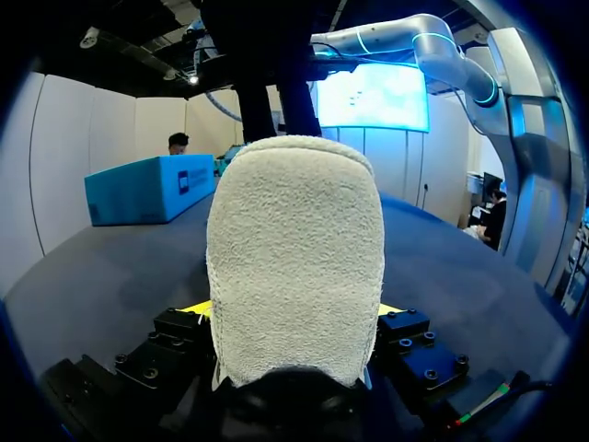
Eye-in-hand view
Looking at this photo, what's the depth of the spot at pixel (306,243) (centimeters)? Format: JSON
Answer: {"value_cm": 5}
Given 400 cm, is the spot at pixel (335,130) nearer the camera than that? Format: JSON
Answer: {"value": true}
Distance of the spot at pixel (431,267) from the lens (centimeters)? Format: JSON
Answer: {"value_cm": 20}
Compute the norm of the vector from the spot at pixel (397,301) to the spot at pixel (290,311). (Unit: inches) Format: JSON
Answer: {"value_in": 6}
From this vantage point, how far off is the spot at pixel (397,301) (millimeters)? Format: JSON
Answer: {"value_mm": 154}
